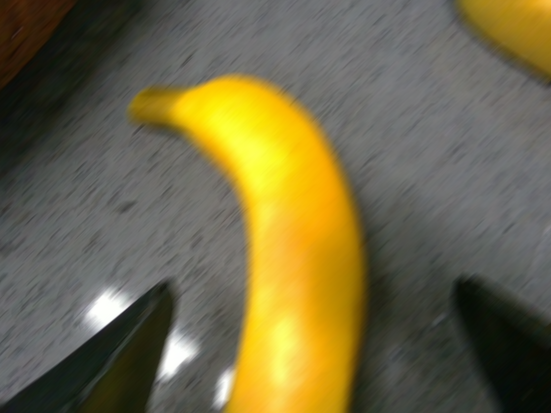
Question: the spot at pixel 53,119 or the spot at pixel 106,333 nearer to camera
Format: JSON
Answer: {"answer": "spot at pixel 106,333"}

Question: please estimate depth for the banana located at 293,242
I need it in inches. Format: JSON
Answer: {"answer_in": 3.9}

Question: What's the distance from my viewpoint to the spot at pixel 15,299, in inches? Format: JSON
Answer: {"answer_in": 5.4}

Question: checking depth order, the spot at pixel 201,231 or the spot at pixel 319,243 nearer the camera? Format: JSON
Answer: {"answer": "spot at pixel 319,243"}

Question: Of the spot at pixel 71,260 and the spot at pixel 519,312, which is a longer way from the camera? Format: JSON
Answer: {"answer": "spot at pixel 71,260"}

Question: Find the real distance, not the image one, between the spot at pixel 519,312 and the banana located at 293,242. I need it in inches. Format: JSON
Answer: {"answer_in": 2.3}

